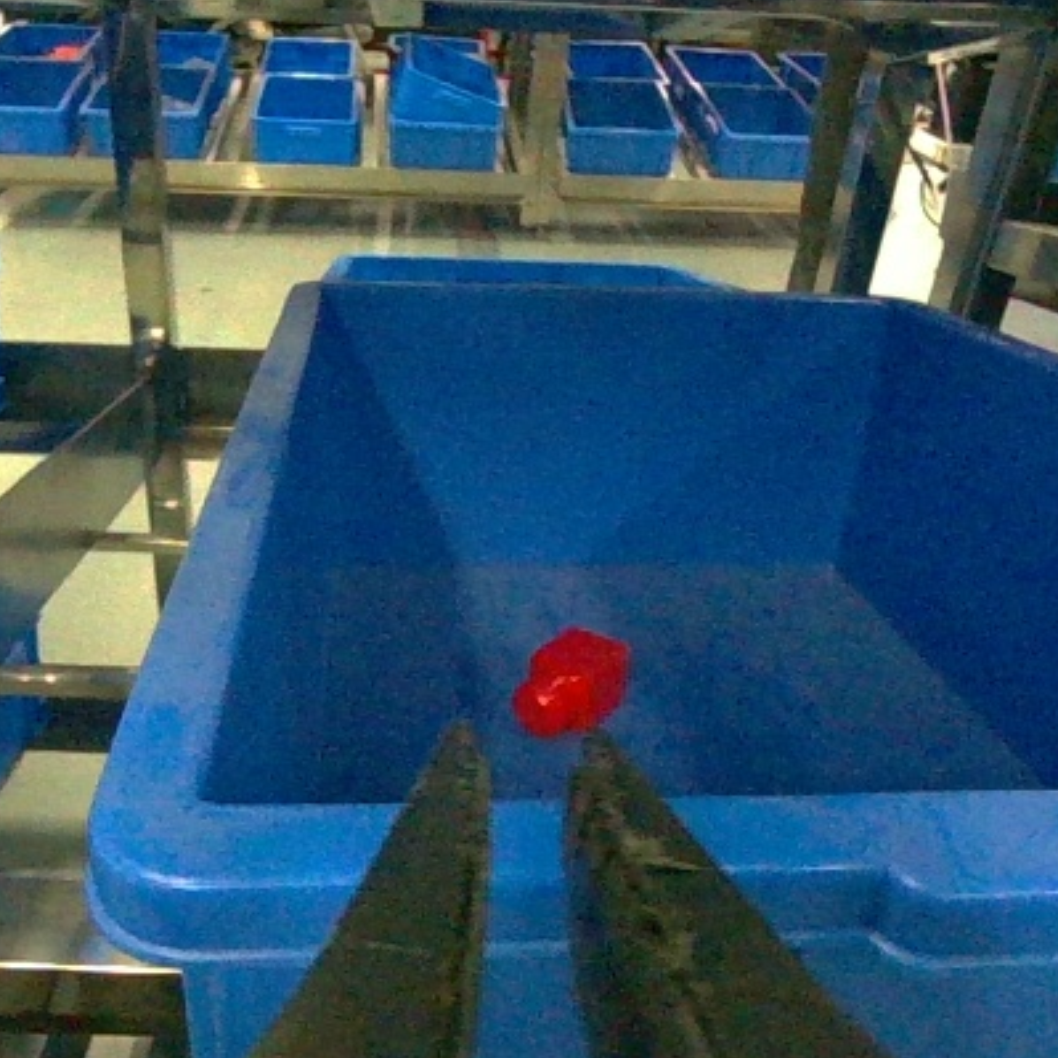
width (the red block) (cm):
4.7
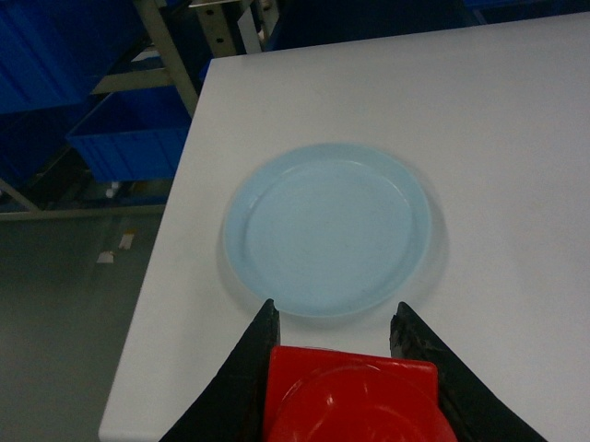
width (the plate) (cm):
18.3
